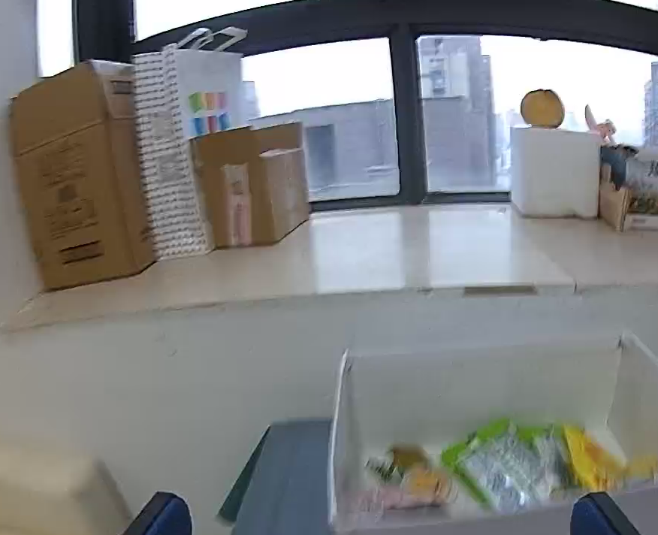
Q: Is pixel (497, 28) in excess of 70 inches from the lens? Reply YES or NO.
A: NO
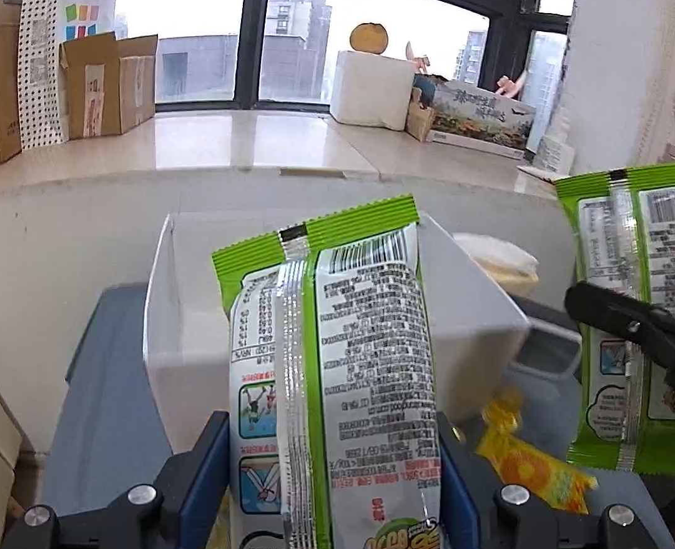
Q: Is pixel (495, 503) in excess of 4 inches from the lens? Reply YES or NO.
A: NO
